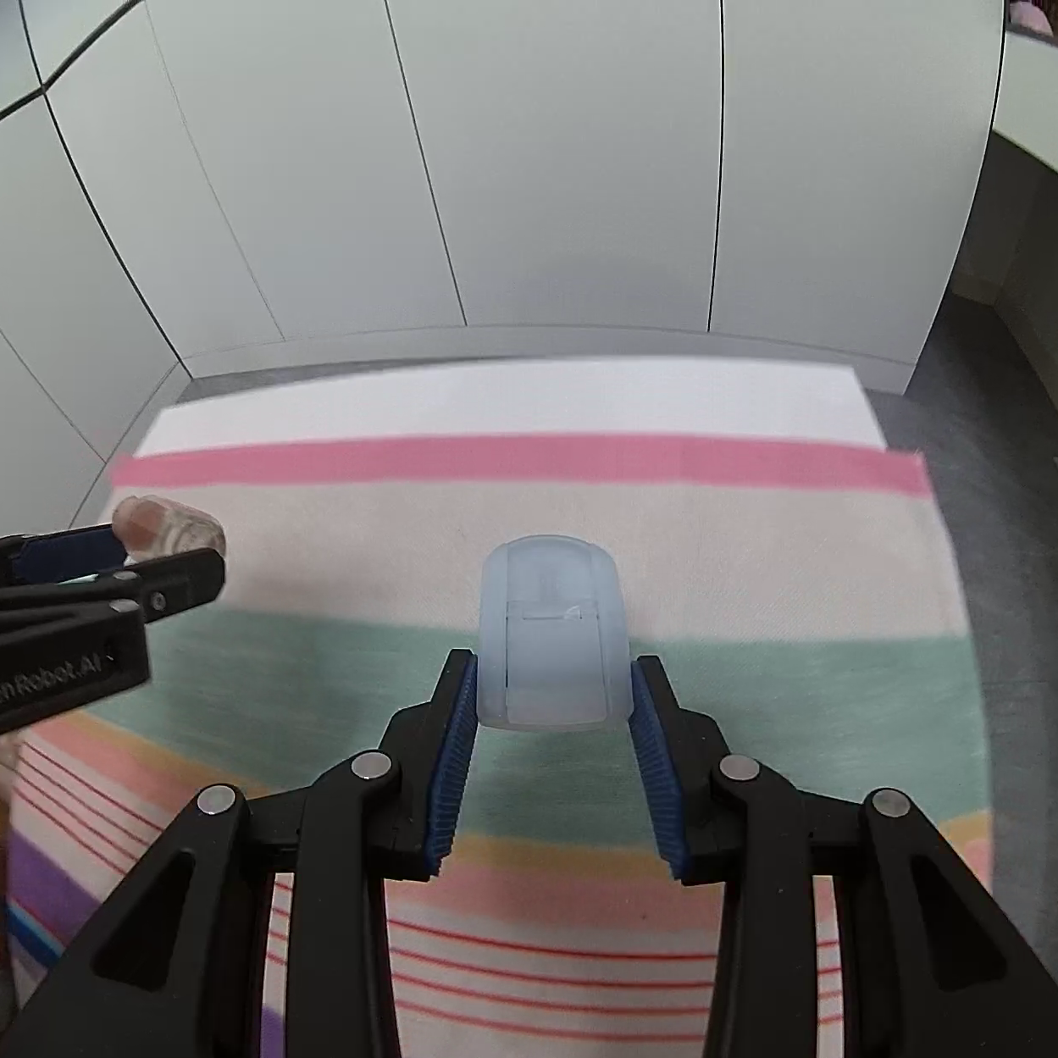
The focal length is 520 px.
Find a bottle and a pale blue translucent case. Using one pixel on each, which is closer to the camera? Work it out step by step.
Bottle: pixel (169, 526), depth ≈ 15.7 cm
Pale blue translucent case: pixel (550, 632), depth ≈ 12.2 cm
Comparison: 12.2 < 15.7
Closer to the camera: pale blue translucent case
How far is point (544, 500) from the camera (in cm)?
25.6
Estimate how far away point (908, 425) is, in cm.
83.2
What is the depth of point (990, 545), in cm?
67.4
